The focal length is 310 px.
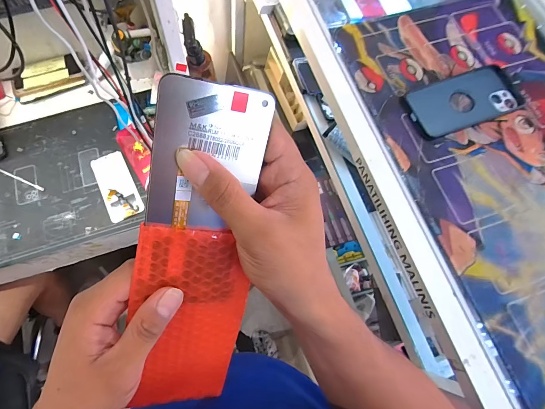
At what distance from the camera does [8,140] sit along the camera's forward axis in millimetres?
651

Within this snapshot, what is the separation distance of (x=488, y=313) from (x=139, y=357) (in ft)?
1.181

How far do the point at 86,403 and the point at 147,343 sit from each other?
5.5 centimetres

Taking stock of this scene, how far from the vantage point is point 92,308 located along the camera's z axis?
19.5 cm

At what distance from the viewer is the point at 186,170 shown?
181mm

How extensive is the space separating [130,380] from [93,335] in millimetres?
39

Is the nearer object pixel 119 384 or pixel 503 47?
pixel 119 384

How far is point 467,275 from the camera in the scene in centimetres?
37.7

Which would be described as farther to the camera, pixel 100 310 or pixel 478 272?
pixel 478 272

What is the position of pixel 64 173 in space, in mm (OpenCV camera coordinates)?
(-473, -69, 640)

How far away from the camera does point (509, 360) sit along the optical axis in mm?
351

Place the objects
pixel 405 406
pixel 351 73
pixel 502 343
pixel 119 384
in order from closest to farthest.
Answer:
1. pixel 119 384
2. pixel 405 406
3. pixel 502 343
4. pixel 351 73

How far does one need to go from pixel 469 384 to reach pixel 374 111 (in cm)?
32.9

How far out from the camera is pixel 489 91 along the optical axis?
443 millimetres

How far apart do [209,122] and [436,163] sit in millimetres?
330

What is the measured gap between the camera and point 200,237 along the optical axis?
0.675 feet

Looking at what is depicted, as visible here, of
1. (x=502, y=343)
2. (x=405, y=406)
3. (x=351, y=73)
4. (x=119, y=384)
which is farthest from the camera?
(x=351, y=73)

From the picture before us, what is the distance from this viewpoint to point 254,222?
0.578 feet

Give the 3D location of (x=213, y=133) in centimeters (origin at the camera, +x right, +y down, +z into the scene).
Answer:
(-3.8, -4.4, 18.5)

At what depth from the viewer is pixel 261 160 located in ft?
0.669

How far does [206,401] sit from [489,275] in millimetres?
332

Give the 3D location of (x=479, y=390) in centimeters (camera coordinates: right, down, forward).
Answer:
(20.8, 19.0, 34.1)

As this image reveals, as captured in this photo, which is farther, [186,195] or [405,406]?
[405,406]
